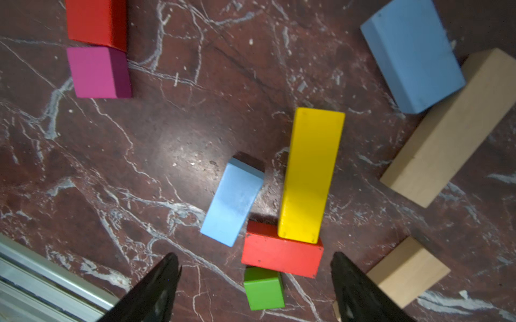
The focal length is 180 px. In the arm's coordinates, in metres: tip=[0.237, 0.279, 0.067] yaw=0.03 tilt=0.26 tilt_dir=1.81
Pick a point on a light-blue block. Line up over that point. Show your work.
Light-blue block: at (232, 203)
Going straight down, the gripper lands at: (259, 208)
Error right in the picture ≈ -0.020 m
Error up in the picture ≈ 0.011 m
Picture right, in the arm's axes = (cos(yaw), sin(yaw)) = (cos(0.03), sin(0.03)) = (1.000, 0.030)
Picture up, in the arm's axes = (-sin(yaw), cos(yaw)) = (-0.030, 1.000)
Move = error right × picture right + error up × picture up = -0.020 × (1.000, 0.030) + 0.011 × (-0.030, 1.000) = (-0.020, 0.010) m
Goal = tip + move = (0.237, 0.279) + (-0.020, 0.010) = (0.217, 0.289) m
Length of the move = √((-0.020)² + 0.010²) = 0.022 m
Lined up to begin with (within 0.02 m)? 0.022 ≥ 0.02, so no
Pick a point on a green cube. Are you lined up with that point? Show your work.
Green cube: at (263, 288)
Going straight down, the gripper lands at: (259, 208)
Error right in the picture ≈ 0.005 m
Error up in the picture ≈ -0.063 m
Picture right, in the arm's axes = (cos(yaw), sin(yaw)) = (cos(0.03), sin(0.03)) = (1.000, 0.030)
Picture up, in the arm's axes = (-sin(yaw), cos(yaw)) = (-0.030, 1.000)
Move = error right × picture right + error up × picture up = 0.005 × (1.000, 0.030) + (-0.063) × (-0.030, 1.000) = (0.007, -0.063) m
Goal = tip + move = (0.237, 0.279) + (0.007, -0.063) = (0.244, 0.216) m
Length of the move = √(0.007² + (-0.063)²) = 0.063 m
Lined up (within 0.02 m)? 0.063 ≥ 0.02, so no
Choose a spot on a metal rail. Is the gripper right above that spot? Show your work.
Metal rail: at (42, 278)
Going straight down, the gripper lands at: (259, 208)
Error right in the picture ≈ -0.230 m
Error up in the picture ≈ -0.088 m
Picture right, in the arm's axes = (cos(yaw), sin(yaw)) = (cos(0.03), sin(0.03)) = (1.000, 0.030)
Picture up, in the arm's axes = (-sin(yaw), cos(yaw)) = (-0.030, 1.000)
Move = error right × picture right + error up × picture up = -0.230 × (1.000, 0.030) + (-0.088) × (-0.030, 1.000) = (-0.227, -0.095) m
Goal = tip + move = (0.237, 0.279) + (-0.227, -0.095) = (0.010, 0.184) m
Length of the move = √((-0.227)² + (-0.095)²) = 0.246 m
Lined up (within 0.02 m)? 0.246 ≥ 0.02, so no
